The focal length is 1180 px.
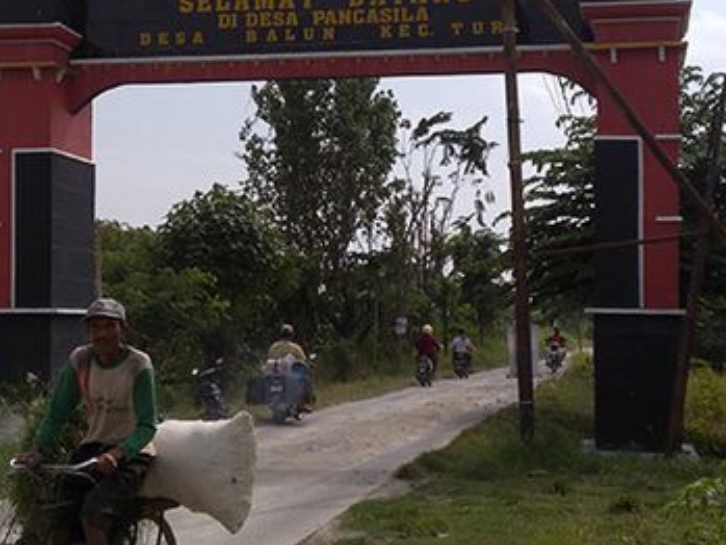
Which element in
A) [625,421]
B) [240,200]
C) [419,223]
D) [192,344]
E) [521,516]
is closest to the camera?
[521,516]

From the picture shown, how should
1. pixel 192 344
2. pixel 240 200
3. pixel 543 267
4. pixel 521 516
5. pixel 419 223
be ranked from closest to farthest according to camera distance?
1. pixel 521 516
2. pixel 543 267
3. pixel 192 344
4. pixel 240 200
5. pixel 419 223

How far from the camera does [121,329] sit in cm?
543

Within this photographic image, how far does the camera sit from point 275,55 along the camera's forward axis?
1534cm

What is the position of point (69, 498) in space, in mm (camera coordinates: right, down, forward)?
(-1322, 1018, 5179)

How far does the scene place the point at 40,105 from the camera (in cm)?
1492

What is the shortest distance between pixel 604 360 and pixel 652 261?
1.30m

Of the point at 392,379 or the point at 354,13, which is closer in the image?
the point at 354,13

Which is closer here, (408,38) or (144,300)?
(408,38)

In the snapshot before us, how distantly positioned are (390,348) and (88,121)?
1827cm

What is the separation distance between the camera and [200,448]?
5.49m

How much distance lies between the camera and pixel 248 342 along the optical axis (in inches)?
1041

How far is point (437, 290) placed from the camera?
39.1 m

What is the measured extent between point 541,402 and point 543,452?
9.35 metres

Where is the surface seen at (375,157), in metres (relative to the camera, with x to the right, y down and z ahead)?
(0.31, -3.08, 31.95)

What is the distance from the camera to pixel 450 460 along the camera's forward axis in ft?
43.8

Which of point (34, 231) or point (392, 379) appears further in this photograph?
point (392, 379)

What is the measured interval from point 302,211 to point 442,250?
8.17 meters

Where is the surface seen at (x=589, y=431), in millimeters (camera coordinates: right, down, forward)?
(3422, 2421, 18061)

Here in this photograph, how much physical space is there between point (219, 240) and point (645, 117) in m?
13.3

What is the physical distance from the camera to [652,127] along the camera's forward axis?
14301 mm

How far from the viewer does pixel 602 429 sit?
14378 mm

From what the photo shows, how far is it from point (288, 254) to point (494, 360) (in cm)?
2198
